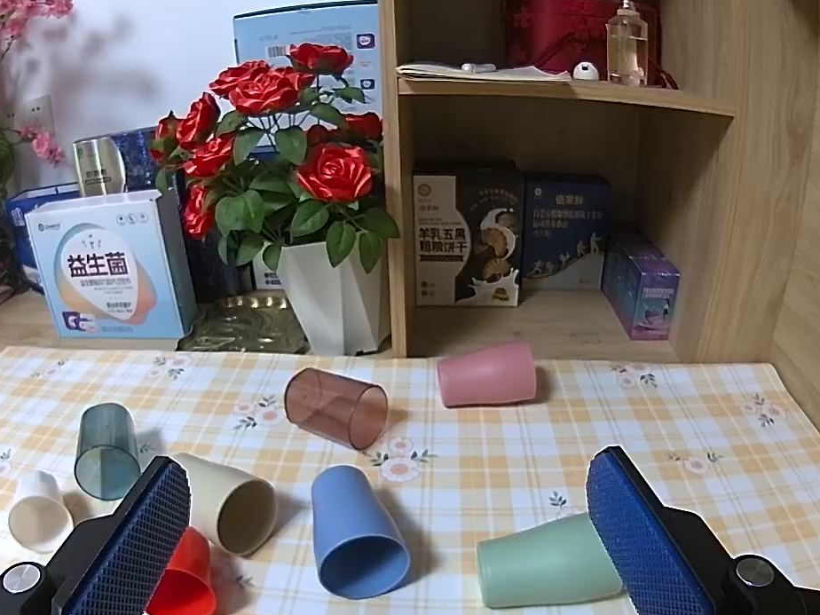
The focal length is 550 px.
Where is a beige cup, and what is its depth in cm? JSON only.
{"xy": [216, 504], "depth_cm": 40.6}
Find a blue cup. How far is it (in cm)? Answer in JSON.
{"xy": [359, 520], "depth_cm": 38.8}
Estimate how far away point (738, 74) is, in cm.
50.0
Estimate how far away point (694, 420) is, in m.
0.57
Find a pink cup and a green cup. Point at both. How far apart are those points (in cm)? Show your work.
Pink cup: pixel (498, 375), depth ≈ 59.2 cm
Green cup: pixel (557, 564), depth ≈ 35.1 cm
Gap across the image ≈ 11.4 cm
Depth gap = 59.2 - 35.1 = 24.1 cm
Straight-line distance = √(gap across the image² + depth gap²) = √(11.4² + 24.1²) = 26.7 cm
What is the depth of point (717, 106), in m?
0.52
